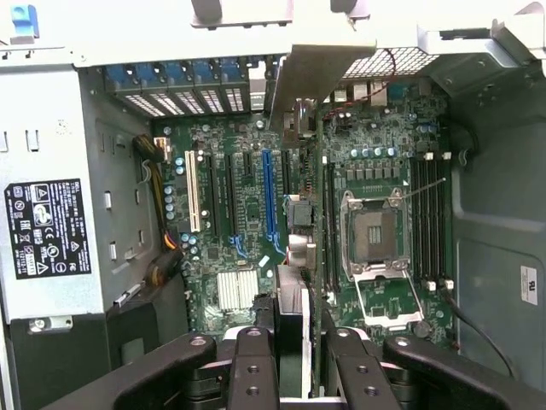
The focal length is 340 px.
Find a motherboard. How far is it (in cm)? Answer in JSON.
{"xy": [234, 184], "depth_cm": 36.7}
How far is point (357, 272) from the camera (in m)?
0.37
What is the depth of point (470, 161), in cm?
34.9
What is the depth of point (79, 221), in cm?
22.3
